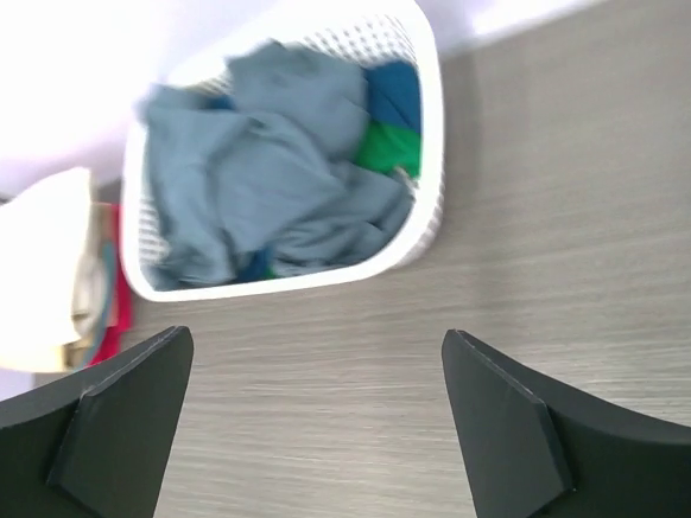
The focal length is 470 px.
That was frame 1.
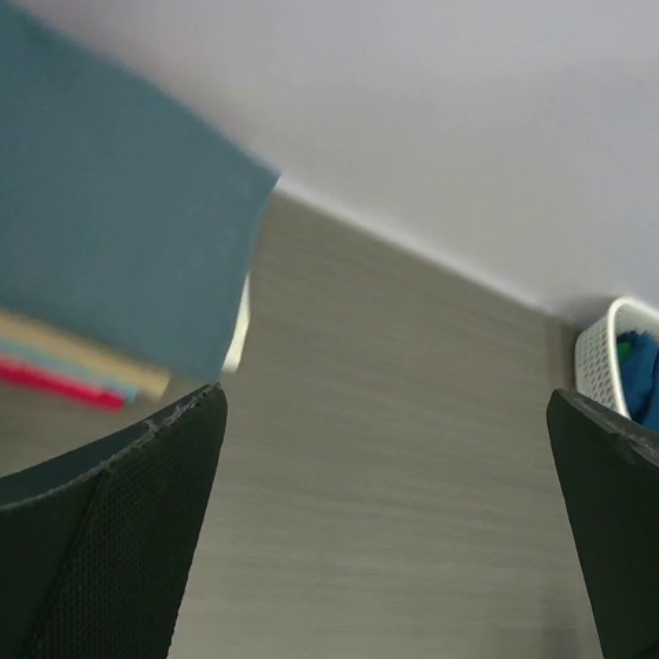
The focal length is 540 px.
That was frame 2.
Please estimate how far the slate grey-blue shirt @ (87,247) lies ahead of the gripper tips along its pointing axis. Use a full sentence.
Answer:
The remaining forward travel before the fingers are even with the slate grey-blue shirt @ (87,247) is 0.184 metres.
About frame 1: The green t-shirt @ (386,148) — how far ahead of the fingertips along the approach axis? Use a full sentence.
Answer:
The remaining forward travel before the fingers are even with the green t-shirt @ (386,148) is 0.270 metres.
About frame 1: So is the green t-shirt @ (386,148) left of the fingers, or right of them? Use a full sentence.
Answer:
For alignment with the green t-shirt @ (386,148), the direction of travel is right.
